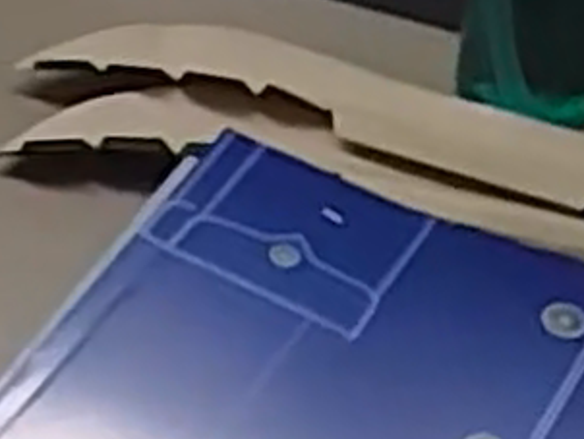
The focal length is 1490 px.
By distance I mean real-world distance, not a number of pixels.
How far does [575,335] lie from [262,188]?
0.433 feet

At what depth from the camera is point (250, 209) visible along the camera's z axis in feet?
1.867

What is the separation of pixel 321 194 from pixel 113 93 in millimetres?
161

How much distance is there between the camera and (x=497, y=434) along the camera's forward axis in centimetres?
50.1

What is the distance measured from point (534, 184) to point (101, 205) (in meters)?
0.193

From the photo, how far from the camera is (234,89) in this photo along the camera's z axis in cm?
68.8

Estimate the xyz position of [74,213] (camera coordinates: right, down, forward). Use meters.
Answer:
(-0.097, -0.003, 0.660)

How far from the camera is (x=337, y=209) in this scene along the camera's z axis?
0.571 meters

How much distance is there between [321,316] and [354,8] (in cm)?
28.7

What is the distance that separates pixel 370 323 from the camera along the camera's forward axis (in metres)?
0.536

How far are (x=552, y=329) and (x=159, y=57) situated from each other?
0.250m

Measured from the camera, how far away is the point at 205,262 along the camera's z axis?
554 mm

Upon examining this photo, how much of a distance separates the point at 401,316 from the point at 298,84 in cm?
18.3

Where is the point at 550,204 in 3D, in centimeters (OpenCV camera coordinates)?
(11.4, -0.7, 66.6)

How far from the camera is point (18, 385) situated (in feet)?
1.688

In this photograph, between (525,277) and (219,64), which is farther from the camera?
(219,64)

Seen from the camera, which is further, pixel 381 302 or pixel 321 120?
pixel 321 120

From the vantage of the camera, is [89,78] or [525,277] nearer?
[525,277]

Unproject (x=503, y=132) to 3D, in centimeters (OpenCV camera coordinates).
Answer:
(9.7, -4.0, 69.4)

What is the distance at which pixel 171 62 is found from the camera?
0.694 metres

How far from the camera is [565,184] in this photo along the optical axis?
2.196 ft
